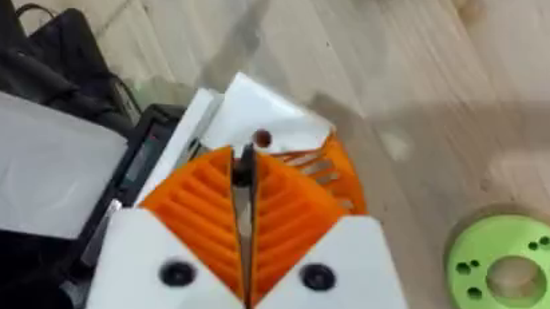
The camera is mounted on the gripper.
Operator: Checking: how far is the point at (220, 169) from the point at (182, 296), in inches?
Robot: The distance is about 2.3 in.
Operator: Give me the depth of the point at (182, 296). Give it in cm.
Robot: The depth is 10.7 cm.
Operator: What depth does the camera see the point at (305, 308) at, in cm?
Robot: About 10.7 cm.
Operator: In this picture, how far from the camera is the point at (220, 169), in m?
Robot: Depth: 0.159 m.
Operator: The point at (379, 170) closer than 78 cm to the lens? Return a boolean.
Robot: True
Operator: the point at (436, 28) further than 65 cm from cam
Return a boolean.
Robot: False
